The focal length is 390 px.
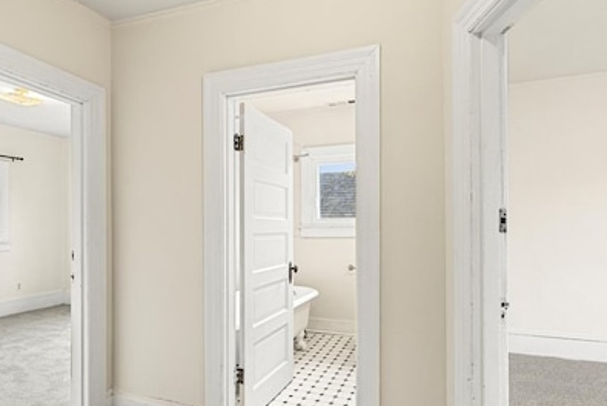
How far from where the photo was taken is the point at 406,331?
5.75ft

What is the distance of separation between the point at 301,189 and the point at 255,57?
248 cm

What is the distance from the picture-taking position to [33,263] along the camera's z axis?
561 cm

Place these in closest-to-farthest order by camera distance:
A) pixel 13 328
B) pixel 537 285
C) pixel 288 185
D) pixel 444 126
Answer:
pixel 444 126
pixel 288 185
pixel 537 285
pixel 13 328

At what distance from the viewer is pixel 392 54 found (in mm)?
1848

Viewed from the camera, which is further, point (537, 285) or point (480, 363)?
point (537, 285)

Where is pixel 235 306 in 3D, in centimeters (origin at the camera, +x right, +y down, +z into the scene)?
(-40, 62, 228)

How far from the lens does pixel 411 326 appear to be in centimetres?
175

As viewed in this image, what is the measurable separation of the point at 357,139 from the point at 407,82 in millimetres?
336

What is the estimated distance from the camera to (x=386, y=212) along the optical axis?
1809 mm

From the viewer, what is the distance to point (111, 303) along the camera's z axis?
2.39 metres

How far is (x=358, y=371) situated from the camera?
179 centimetres

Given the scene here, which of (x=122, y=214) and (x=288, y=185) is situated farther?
(x=288, y=185)

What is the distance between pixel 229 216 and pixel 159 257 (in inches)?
20.5

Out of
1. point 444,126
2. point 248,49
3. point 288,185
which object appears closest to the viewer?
point 444,126

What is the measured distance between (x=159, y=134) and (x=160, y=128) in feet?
0.12

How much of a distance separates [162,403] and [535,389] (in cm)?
253

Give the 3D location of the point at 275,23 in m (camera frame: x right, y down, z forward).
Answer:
(-0.14, -0.93, 2.10)

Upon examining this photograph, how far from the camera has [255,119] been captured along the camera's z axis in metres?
2.47

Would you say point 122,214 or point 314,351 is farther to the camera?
point 314,351

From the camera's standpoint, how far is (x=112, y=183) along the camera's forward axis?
2.42 meters

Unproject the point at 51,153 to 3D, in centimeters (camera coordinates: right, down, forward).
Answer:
(-382, -74, 598)

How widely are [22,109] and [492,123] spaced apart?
5285 mm
